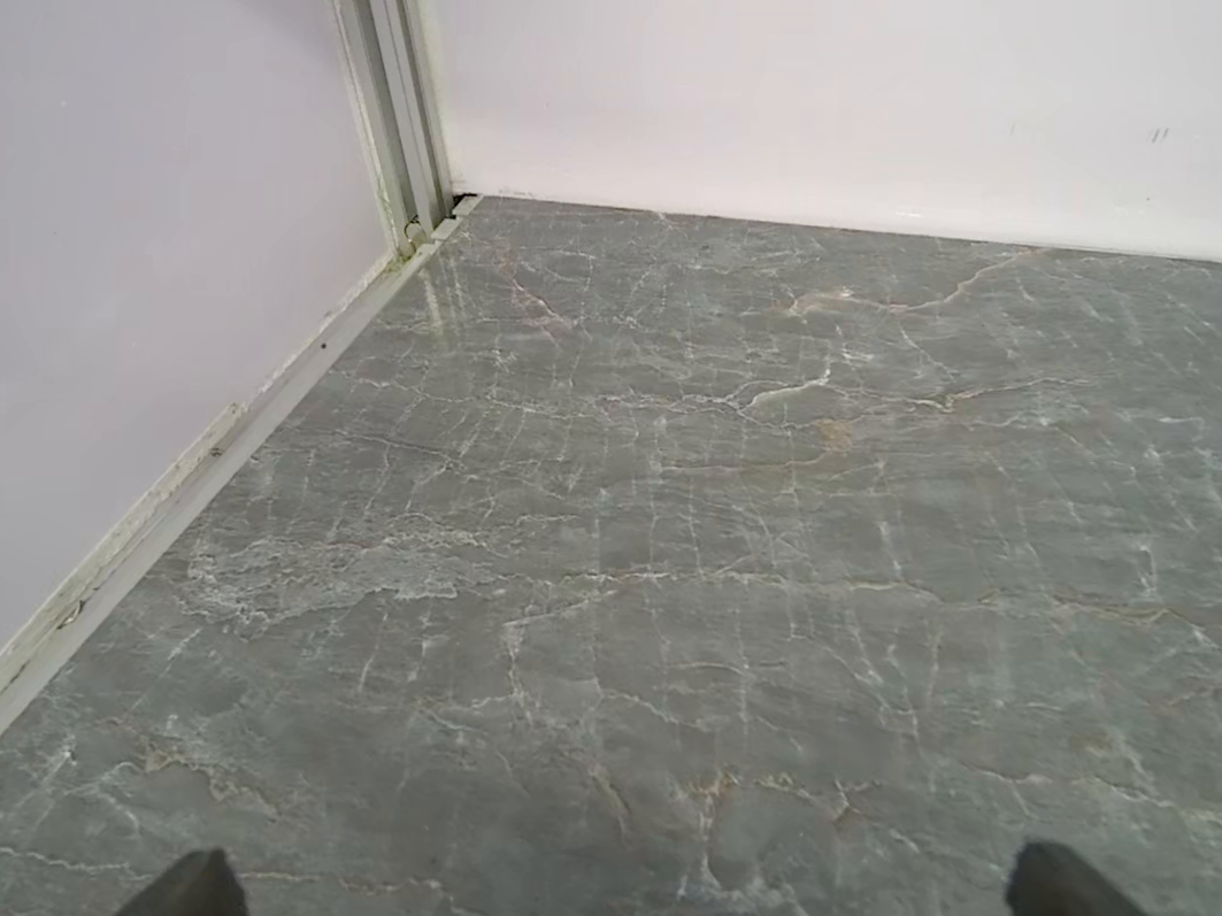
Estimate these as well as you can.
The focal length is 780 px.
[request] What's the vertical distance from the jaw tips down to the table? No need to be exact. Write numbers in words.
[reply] Ninety-eight millimetres.
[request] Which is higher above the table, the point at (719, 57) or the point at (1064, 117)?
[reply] The point at (719, 57).
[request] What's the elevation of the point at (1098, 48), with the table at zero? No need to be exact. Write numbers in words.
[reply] Seventy-four millimetres.
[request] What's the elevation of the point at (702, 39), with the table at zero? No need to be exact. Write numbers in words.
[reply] Seventy-four millimetres.
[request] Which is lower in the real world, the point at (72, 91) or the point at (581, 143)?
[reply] The point at (581, 143).
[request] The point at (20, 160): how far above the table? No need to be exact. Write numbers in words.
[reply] Ninety-nine millimetres.
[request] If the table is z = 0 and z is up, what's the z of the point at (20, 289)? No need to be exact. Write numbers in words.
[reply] Sixty-three millimetres.
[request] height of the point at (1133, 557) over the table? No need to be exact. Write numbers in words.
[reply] Zero millimetres.
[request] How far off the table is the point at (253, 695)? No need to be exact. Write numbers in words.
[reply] Zero millimetres.
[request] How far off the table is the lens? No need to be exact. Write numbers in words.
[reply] One hundred ninety-nine millimetres.
